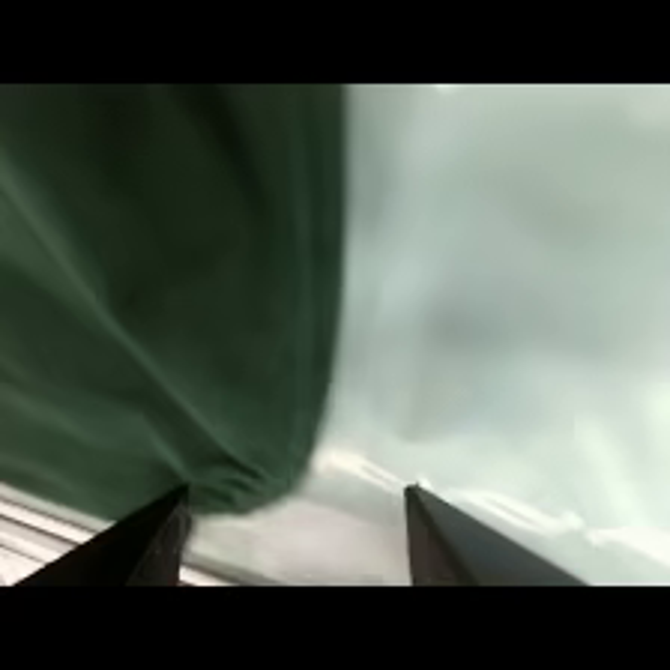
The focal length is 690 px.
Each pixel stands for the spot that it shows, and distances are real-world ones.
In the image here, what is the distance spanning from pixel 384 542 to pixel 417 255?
0.110 meters

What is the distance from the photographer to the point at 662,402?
0.144m

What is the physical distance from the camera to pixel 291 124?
0.137 m

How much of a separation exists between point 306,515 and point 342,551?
19 mm

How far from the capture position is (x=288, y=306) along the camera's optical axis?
0.560ft

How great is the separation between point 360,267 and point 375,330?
18mm

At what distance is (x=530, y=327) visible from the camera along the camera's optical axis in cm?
14.6

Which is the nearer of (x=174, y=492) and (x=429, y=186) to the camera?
(x=429, y=186)

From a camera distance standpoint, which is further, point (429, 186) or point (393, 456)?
point (393, 456)

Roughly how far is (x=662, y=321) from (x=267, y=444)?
0.117 metres

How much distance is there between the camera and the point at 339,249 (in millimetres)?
153

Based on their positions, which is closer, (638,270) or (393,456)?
(638,270)

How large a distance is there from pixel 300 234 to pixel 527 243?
49 mm

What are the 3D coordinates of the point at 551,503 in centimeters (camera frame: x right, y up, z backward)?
(6.8, -3.4, -17.8)

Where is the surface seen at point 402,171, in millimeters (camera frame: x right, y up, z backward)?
(22, 40, -135)

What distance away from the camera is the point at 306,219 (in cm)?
15.1

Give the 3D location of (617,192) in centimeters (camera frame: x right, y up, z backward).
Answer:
(5.7, 3.1, -12.1)

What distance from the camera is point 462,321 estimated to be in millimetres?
152

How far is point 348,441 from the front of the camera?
0.196 m

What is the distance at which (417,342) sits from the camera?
6.35 inches

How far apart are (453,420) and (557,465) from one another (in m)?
0.027
